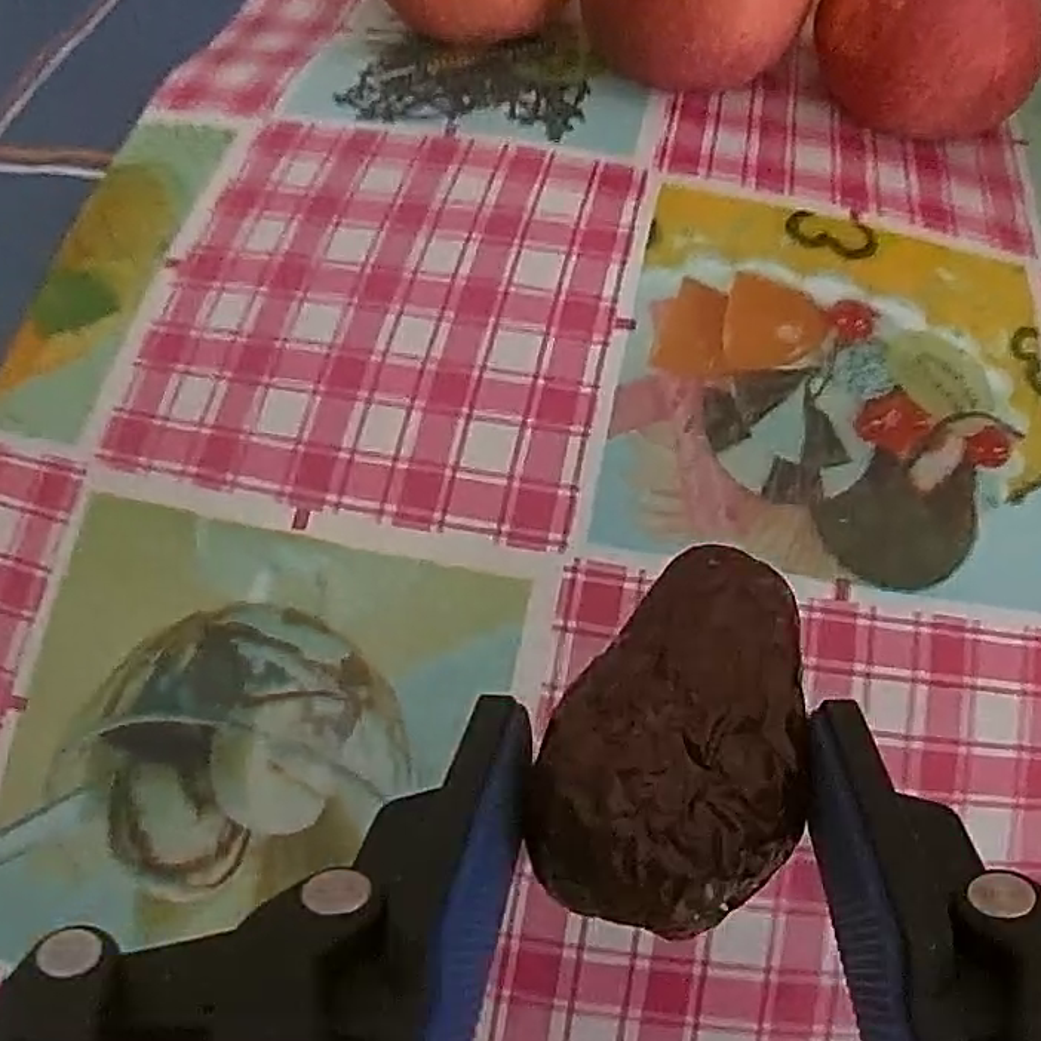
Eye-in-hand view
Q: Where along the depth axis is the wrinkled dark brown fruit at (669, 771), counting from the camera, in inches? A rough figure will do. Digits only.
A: 4
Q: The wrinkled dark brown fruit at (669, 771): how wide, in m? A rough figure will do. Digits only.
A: 0.03
